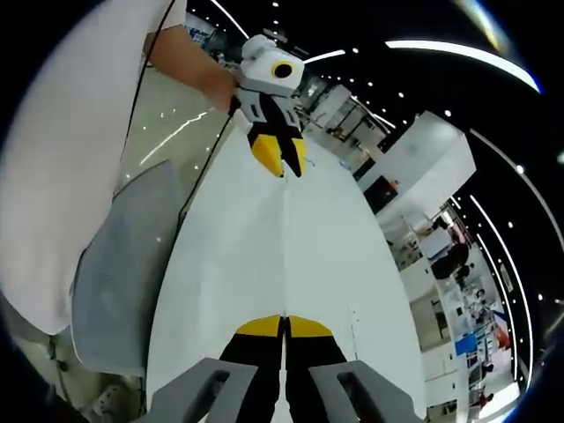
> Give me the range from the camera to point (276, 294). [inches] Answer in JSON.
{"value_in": 18.4}
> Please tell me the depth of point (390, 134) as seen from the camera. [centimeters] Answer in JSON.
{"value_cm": 296.2}
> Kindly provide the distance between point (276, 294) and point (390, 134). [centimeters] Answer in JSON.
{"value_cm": 389.3}
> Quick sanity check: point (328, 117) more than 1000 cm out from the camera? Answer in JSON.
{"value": false}
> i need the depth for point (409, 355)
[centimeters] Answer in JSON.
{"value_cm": 58.2}
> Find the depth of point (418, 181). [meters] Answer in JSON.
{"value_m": 2.198}
